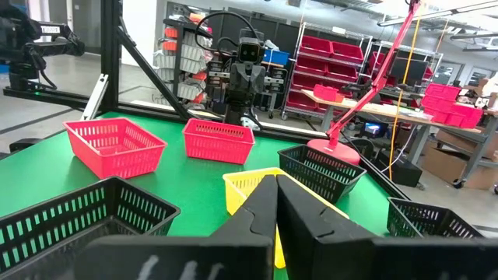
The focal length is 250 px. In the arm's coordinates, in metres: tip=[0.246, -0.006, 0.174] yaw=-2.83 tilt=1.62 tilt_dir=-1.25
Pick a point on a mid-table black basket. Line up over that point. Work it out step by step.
Mid-table black basket: pixel (429, 225)
Spot straight below the gripper: below the image
Gap right in the image ≈ 0.315 m
Gap up in the image ≈ 0.248 m
Image right, in the arm's axes = (cos(yaw), sin(yaw)) = (cos(-2.83), sin(-2.83)) = (-0.952, -0.307)
Image up, in the arm's axes = (-sin(yaw), cos(yaw)) = (0.307, -0.952)
Move = gap right × image right + gap up × image up = 0.315 × (-0.952, -0.307) + 0.248 × (0.307, -0.952) = (-0.224, -0.333) m
Target = tip + move = (0.246, -0.006) + (-0.224, -0.333) = (0.022, -0.339) m
Distance to move = √((-0.224)² + (-0.333)²) = 0.401 m
Already lined up (within 0.02 m)? 0.401 ≥ 0.02, so no
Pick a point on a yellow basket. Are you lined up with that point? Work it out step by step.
Yellow basket: pixel (237, 190)
Spot straight below the gripper: below the image
Gap right in the image ≈ -0.006 m
Gap up in the image ≈ 0.199 m
Image right, in the arm's axes = (cos(yaw), sin(yaw)) = (cos(-2.83), sin(-2.83)) = (-0.952, -0.307)
Image up, in the arm's axes = (-sin(yaw), cos(yaw)) = (0.307, -0.952)
Move = gap right × image right + gap up × image up = -0.006 × (-0.952, -0.307) + 0.199 × (0.307, -0.952) = (0.067, -0.188) m
Target = tip + move = (0.246, -0.006) + (0.067, -0.188) = (0.313, -0.194) m
Distance to move = √(0.067² + (-0.188)²) = 0.200 m
Lined up (within 0.02 m)? 0.200 ≥ 0.02, so no
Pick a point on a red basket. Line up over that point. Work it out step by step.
Red basket: pixel (123, 162)
Spot straight below the gripper: below the image
Gap right in the image ≈ -0.184 m
Gap up in the image ≈ 0.258 m
Image right, in the arm's axes = (cos(yaw), sin(yaw)) = (cos(-2.83), sin(-2.83)) = (-0.952, -0.307)
Image up, in the arm's axes = (-sin(yaw), cos(yaw)) = (0.307, -0.952)
Move = gap right × image right + gap up × image up = -0.184 × (-0.952, -0.307) + 0.258 × (0.307, -0.952) = (0.254, -0.189) m
Target = tip + move = (0.246, -0.006) + (0.254, -0.189) = (0.500, -0.195) m
Distance to move = √(0.254² + (-0.189)²) = 0.317 m
Already lined up (within 0.02 m)? 0.317 ≥ 0.02, so no
